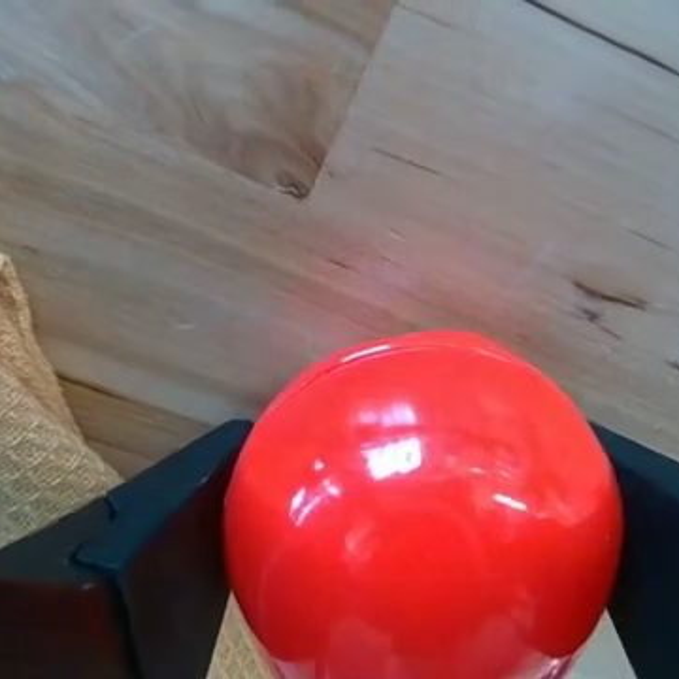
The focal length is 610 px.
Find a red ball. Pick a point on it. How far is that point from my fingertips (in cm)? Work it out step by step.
Where the fingertips would meet: pixel (421, 451), depth: about 11.0 cm
Red ball: pixel (425, 498), depth: about 7.1 cm
Forward = object depth - fingertip depth = 7.1 - 11.0 = -3.9 cm
Right of the fingertips: about -0.3 cm
Down from the fingertips: about -0.1 cm
Straight-line distance = sqrt(forward^2 + right^2 + down^2) = sqrt((-3.9)^2 + (-0.3)^2 + (-0.1)^2) = 3.9 cm
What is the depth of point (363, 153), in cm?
8.1
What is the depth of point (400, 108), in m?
0.079
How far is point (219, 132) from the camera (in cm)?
8.0
